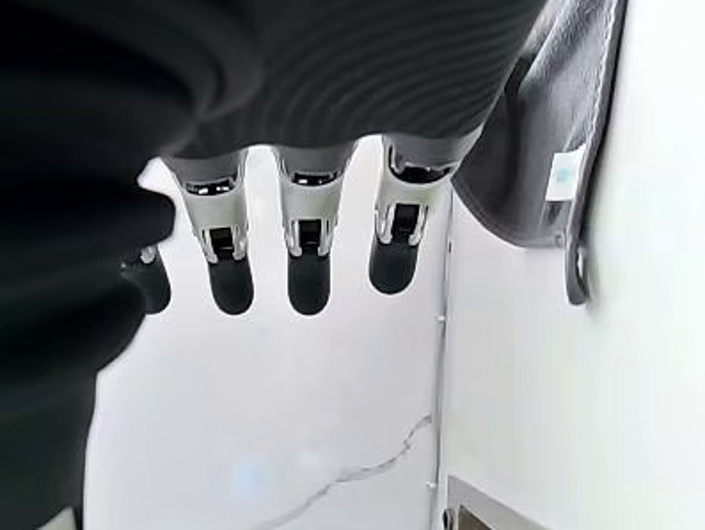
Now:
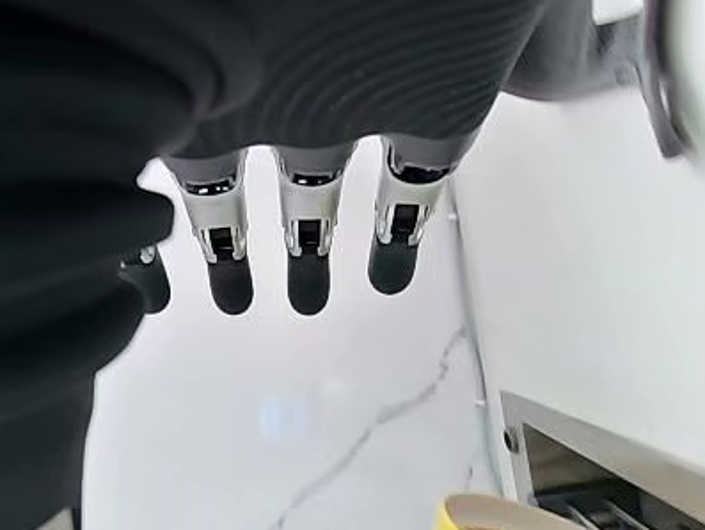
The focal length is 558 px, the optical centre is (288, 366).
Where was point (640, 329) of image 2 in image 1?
[546, 430]
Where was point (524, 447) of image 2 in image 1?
[457, 527]
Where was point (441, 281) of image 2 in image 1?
[418, 369]
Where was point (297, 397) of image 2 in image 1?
[269, 441]
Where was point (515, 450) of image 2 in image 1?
out of view
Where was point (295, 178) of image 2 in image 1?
on the gripper
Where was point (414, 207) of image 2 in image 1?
on the gripper
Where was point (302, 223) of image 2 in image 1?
on the gripper
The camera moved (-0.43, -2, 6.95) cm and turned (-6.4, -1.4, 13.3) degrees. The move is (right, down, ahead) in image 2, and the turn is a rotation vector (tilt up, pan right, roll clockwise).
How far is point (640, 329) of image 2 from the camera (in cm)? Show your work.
In image 1: (546, 430)
Lens distortion: small
With the camera's turn undone = (546, 430) rotated by (6.4, 1.4, -13.3) degrees = (563, 305)
Disparity in x = 563 - 640 = -77 px
Pixels from centre = 563 - 288 = 275 px
Depth = (focal length · move right - pixels from centre · move ahead) / disparity = (558 · (-0.43) - 275 · 6.95) / (-77) = (-239.94 - 1911.25) / (-77) = -2151.19 / (-77) = 27.9 cm
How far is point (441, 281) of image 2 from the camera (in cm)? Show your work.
In image 1: (418, 369)
Lens distortion: small
With the camera's turn undone = (418, 369) rotated by (6.4, 1.4, -13.3) degrees = (423, 275)
Disparity in x = 423 - 441 = -18 px
Pixels from centre = 423 - 288 = 135 px
Depth = (focal length · move right - pixels from centre · move ahead) / disparity = (558 · (-0.43) - 135 · 6.95) / (-18) = (-239.94 - 938.25) / (-18) = -1178.19 / (-18) = 65.5 cm
